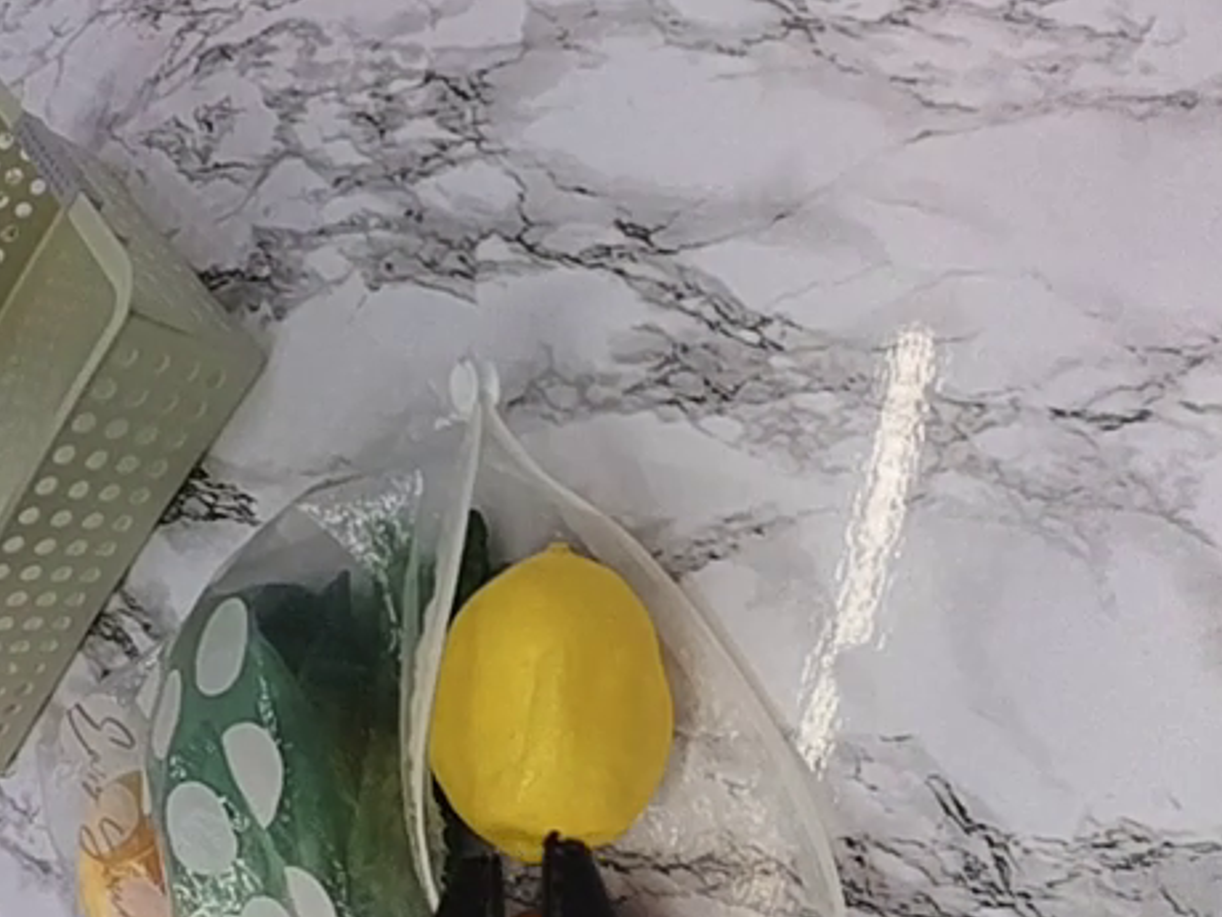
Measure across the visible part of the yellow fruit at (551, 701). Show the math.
Actual span ≈ 6.3 cm
Endpoints: (432, 734), (662, 672)
Span in the image = sqrt((662 - 432)^2 + (734 - 672)^2) = 238 px
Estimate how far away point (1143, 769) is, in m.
0.196
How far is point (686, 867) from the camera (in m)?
0.250
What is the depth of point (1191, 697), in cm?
19.3
